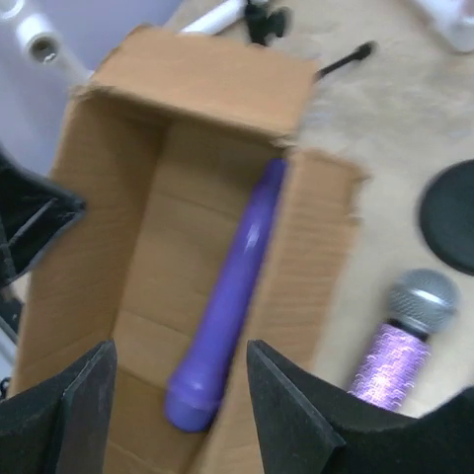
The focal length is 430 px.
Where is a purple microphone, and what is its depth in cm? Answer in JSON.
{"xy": [199, 377], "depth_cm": 34.3}
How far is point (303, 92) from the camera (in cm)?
23.1
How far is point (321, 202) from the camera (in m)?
0.24
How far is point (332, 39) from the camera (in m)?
0.48
